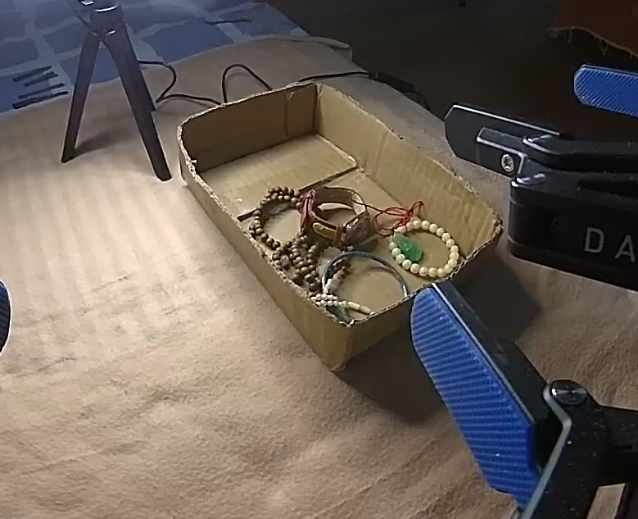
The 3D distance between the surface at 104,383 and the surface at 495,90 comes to 1.3 metres.
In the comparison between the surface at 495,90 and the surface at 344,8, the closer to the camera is the surface at 495,90.
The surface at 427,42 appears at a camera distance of 1.5 metres.
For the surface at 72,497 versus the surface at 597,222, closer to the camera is the surface at 597,222.
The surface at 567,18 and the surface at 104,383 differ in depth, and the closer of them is the surface at 104,383.
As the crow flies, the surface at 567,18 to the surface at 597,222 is 1.8 metres.
